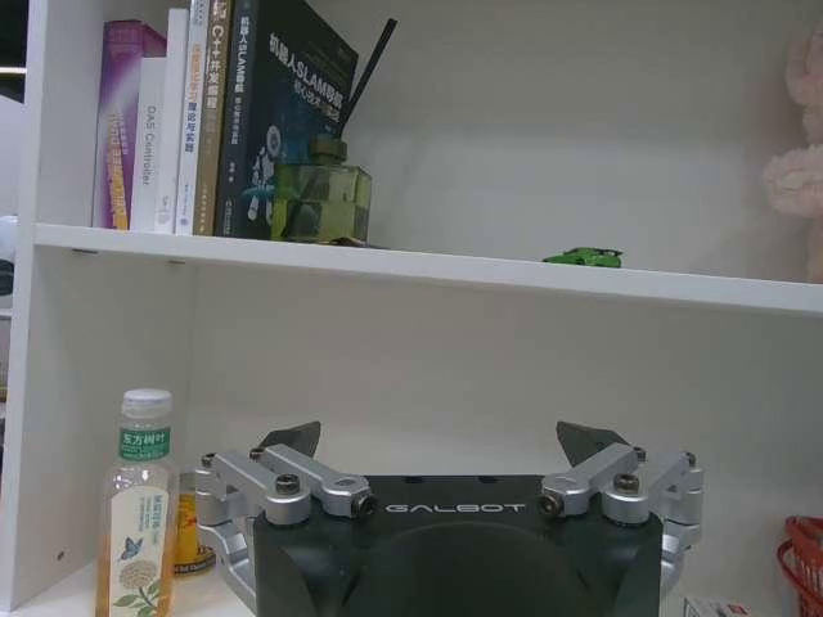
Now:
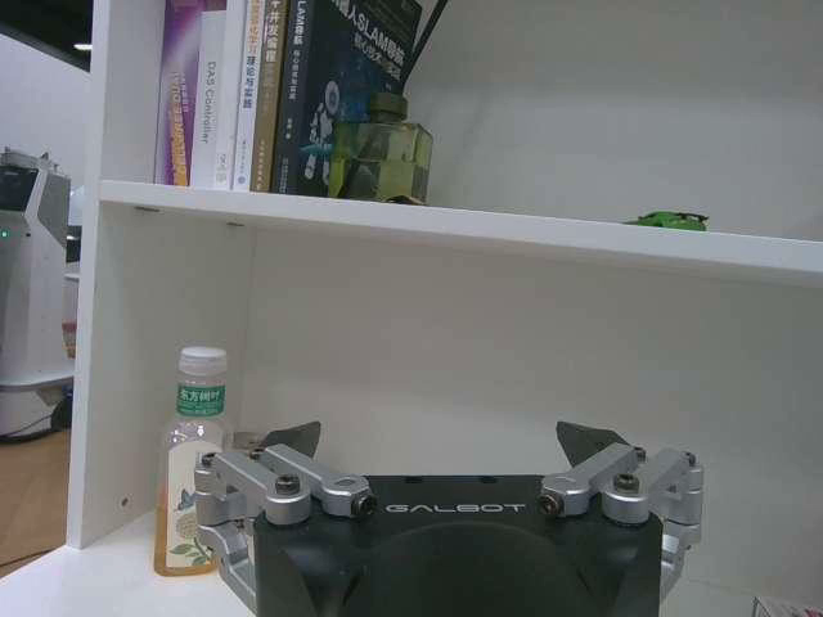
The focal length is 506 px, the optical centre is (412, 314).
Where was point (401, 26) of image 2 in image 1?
[339, 72]
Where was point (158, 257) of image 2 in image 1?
[97, 299]
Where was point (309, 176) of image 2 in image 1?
[252, 217]
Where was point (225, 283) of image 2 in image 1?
[167, 322]
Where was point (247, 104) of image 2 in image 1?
[189, 148]
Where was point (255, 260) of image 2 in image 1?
[197, 297]
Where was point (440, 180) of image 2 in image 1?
[380, 219]
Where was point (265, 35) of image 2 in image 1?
[206, 82]
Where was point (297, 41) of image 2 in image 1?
[238, 89]
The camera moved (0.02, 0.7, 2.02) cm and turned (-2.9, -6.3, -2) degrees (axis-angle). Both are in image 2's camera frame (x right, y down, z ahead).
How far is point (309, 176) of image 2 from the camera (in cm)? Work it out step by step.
Same point in image 1: (252, 217)
Lens distortion: small
Without the rotation = (252, 217) rotated by (2.9, 6.3, 2) degrees = (314, 189)
Shift in y = 189 − 176 = 13 px
Pixels from centre = 189 − 314 = -125 px
Depth = (focal length × move down − pixels from centre × move ahead) ÷ shift = (506 × 0.7 − (-125) × 2.02) ÷ 13 = (354.2 − (-252.5)) ÷ 13 = 606.7 ÷ 13 = 46.7 cm
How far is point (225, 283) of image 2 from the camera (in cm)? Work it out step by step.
Same point in image 1: (167, 322)
Lens distortion: small
Without the rotation = (167, 322) rotated by (2.9, 6.3, 2) degrees = (233, 289)
Shift in x = 233 − 225 = 8 px, too small to triangulate
Estimated depth ≈ 62.0 cm
